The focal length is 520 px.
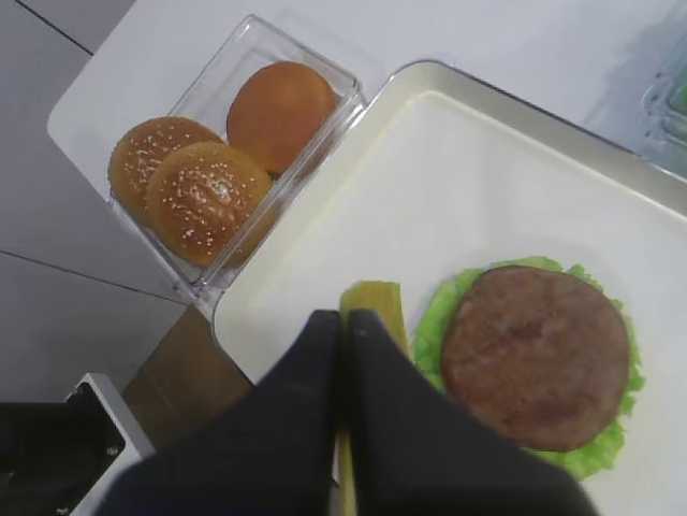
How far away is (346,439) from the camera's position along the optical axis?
0.375 ft

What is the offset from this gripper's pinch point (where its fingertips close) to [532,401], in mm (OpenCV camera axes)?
(92, 53, 137)

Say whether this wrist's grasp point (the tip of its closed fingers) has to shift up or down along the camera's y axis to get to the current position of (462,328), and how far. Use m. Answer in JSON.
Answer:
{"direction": "down", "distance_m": 0.022}

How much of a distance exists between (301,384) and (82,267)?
1210 millimetres

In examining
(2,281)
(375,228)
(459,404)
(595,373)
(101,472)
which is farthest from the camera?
(2,281)

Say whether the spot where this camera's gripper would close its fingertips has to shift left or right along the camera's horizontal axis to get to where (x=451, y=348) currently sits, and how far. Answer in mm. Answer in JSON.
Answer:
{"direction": "right", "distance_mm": 57}

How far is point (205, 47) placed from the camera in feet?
1.690

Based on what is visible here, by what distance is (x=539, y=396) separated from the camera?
259 mm

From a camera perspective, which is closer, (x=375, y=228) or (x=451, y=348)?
(x=451, y=348)

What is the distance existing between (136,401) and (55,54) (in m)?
0.947

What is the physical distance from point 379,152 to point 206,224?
137mm

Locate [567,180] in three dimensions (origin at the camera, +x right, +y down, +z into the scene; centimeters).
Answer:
(13.8, -3.8, 32.8)

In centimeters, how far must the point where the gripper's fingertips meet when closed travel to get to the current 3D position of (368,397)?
4.3

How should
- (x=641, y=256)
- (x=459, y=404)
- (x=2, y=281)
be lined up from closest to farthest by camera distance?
(x=459, y=404) → (x=641, y=256) → (x=2, y=281)

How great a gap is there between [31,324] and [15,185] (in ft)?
1.141

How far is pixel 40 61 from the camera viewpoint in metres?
0.864

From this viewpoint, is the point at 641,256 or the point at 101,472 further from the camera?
the point at 101,472

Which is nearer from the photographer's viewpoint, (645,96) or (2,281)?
(645,96)

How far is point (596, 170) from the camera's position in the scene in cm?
32.2

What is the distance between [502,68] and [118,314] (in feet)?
3.897

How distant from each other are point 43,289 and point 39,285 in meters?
0.015

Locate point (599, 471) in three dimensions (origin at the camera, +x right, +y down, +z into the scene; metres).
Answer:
(0.131, 0.119, 0.274)

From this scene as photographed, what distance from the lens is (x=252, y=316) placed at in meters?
0.389

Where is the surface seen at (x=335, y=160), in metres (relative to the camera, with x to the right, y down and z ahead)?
(-0.008, -0.059, 0.383)

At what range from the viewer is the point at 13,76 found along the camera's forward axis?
2.789 feet

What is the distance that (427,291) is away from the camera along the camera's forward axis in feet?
1.123

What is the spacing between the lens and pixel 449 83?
0.373 metres
